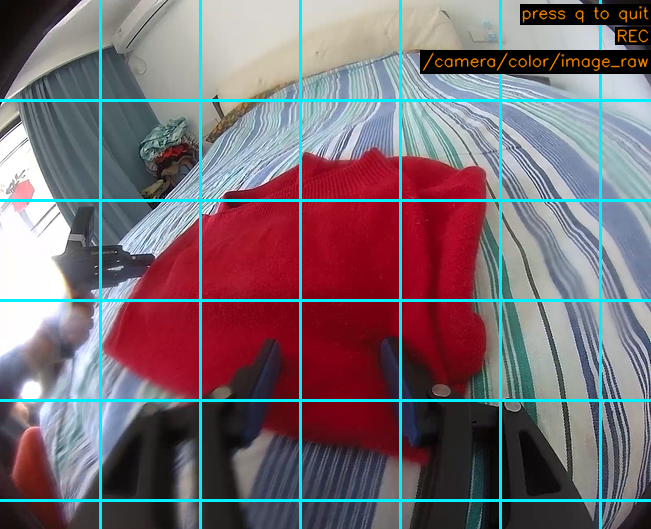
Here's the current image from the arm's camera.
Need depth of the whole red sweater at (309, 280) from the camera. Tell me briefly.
Maybe 0.13 m.
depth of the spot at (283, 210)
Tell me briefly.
Roughly 0.22 m.
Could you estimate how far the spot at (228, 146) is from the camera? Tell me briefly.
Looks like 1.15 m.
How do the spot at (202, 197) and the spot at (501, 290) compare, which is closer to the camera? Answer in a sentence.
The nearer one is the spot at (501, 290).
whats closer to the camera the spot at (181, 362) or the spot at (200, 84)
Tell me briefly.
the spot at (181, 362)
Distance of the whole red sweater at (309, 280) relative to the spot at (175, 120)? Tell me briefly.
Just about 2.46 m.
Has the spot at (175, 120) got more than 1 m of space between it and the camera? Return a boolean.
true
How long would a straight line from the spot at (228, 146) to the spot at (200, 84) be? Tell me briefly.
About 1.01 m, straight-line.
